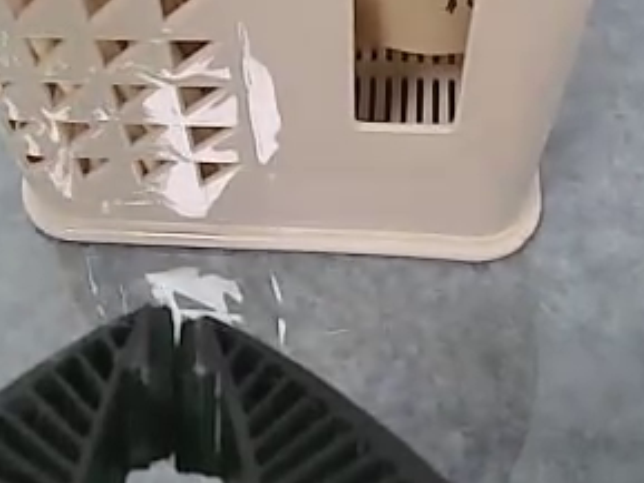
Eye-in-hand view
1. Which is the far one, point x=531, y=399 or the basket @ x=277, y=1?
point x=531, y=399
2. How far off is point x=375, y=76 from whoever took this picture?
about 21.3 cm
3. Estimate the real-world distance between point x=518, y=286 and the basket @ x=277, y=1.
about 11.4 cm
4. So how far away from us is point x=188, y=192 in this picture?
about 25.1 cm
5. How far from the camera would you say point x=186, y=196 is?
about 25.4 cm
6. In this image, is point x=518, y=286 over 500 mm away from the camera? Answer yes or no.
no
